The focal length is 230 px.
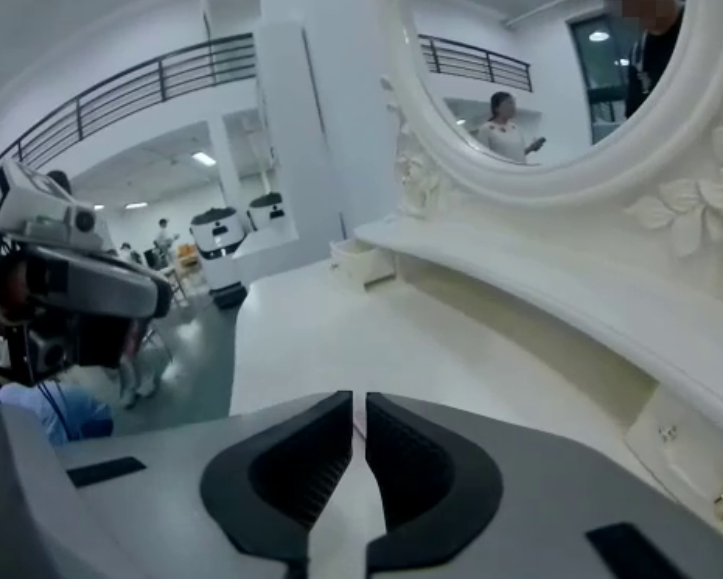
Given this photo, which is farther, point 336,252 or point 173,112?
point 173,112

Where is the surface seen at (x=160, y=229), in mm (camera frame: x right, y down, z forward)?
(-3757, -1068, 3517)

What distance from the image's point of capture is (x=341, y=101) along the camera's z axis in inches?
28.55

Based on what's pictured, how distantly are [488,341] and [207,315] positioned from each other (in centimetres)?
284.1

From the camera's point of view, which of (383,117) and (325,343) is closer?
(325,343)

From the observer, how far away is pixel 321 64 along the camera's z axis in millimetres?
769

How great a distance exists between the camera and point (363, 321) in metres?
0.355

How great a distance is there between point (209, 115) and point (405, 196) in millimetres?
3420

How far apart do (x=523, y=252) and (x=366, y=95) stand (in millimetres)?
616

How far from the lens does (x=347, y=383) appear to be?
0.251 m

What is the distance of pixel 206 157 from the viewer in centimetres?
329.7

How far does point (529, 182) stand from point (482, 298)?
177 mm

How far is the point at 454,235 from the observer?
0.353m

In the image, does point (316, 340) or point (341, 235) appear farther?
point (341, 235)

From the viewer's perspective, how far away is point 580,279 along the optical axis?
172 mm

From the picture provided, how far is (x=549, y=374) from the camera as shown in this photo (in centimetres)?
19.1

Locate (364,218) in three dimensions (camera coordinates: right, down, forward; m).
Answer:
(0.012, -0.283, 0.909)

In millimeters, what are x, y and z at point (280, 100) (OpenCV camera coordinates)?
(-391, -896, 890)

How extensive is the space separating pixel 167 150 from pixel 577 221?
4.598 m

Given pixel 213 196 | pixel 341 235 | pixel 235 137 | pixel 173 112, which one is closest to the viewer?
pixel 341 235

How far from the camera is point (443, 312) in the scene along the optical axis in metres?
0.332

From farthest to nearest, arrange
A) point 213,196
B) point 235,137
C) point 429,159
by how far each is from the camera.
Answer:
point 213,196
point 235,137
point 429,159

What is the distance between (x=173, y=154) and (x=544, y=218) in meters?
4.822
